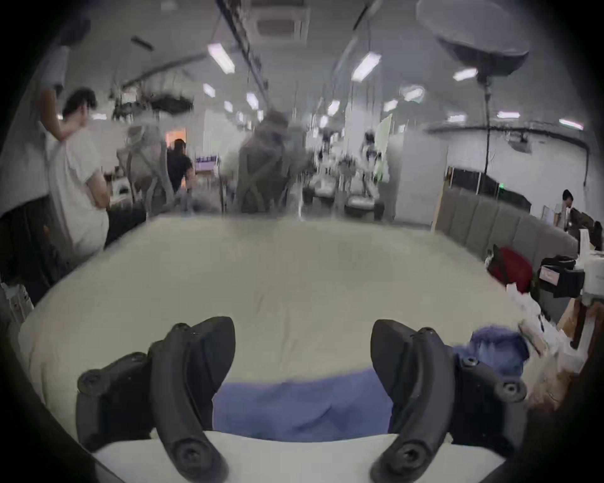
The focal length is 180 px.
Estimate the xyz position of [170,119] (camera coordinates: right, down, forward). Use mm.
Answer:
(-5262, -4897, 4690)

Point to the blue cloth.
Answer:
[300, 408]

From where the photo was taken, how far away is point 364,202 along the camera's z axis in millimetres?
2936

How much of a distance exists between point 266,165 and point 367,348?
40.75 inches

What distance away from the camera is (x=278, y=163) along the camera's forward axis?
3.295ft

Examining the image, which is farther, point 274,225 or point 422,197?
point 422,197

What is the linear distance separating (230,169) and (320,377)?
113.3 centimetres

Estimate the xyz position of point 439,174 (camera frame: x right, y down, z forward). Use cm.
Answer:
(263.9, -129.6, 262.7)

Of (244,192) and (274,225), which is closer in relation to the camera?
(274,225)

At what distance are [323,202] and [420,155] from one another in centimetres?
221.5

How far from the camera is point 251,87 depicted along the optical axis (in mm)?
5295

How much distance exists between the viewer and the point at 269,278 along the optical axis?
501 millimetres

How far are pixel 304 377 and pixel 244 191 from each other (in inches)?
45.05

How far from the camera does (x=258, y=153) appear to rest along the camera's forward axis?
3.037ft

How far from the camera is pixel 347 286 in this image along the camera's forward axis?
0.49 metres

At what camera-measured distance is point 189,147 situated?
17.561 feet

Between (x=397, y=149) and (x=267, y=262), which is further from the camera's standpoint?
(x=397, y=149)

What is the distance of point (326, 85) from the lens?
546.8 cm
